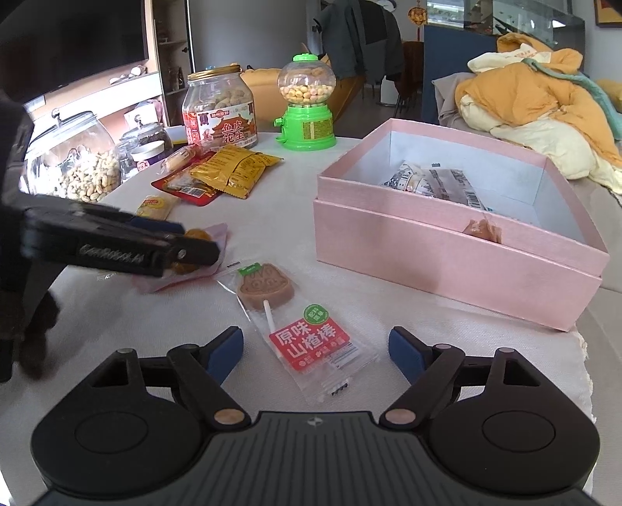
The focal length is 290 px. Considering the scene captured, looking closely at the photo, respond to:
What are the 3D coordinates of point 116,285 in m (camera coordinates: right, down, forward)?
(-0.166, 0.020, 0.201)

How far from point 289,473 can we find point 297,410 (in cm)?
9.8

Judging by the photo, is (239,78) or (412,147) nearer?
(412,147)

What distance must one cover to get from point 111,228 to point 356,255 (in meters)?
0.159

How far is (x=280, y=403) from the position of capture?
0.133 metres

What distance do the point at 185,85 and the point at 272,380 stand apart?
2844 millimetres

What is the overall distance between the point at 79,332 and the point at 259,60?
406.7cm

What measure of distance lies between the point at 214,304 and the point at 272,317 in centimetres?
4.3

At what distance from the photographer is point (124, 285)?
201 millimetres

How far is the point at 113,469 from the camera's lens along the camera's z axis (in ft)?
0.106

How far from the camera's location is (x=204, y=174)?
0.306m

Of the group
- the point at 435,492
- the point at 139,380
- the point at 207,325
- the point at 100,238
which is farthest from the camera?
the point at 207,325

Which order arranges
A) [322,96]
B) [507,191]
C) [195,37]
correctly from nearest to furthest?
[507,191] < [322,96] < [195,37]

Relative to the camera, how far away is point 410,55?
200.8 centimetres

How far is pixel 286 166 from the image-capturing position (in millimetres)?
363

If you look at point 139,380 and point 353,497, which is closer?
point 353,497

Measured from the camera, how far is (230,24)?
2419 millimetres

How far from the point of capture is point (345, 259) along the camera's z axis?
0.660ft

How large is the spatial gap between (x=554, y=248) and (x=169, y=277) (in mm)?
263

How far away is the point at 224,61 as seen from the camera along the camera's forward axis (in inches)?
103.04

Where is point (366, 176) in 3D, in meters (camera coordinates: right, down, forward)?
(0.049, -0.081, 0.263)

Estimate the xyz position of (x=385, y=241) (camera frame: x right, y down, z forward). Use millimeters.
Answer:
(44, -13, 176)
